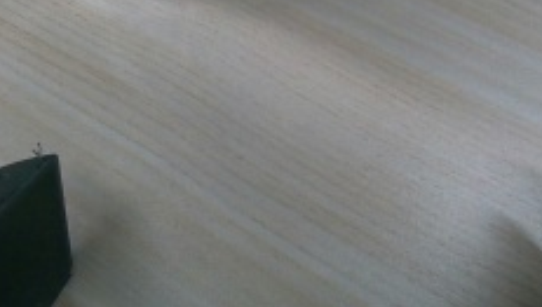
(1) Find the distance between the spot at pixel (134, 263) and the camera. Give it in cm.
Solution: around 9.9 cm
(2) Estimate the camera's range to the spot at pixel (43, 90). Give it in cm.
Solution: around 11.5 cm
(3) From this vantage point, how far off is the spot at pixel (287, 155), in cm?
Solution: around 10.9 cm
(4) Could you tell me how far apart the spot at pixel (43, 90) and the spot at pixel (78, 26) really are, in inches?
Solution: around 0.7 in
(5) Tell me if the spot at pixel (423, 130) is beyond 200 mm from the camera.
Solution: no
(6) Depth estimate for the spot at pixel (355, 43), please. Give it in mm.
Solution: around 121 mm
